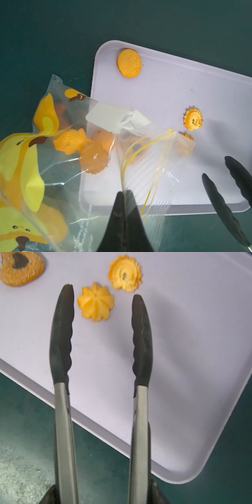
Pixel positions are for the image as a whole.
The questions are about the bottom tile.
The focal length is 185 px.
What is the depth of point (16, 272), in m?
0.228
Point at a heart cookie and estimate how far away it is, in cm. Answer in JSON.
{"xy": [21, 268], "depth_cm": 22.8}
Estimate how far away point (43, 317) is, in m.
0.230
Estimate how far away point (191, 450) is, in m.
0.219
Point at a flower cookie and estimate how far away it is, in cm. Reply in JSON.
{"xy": [95, 304], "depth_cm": 22.1}
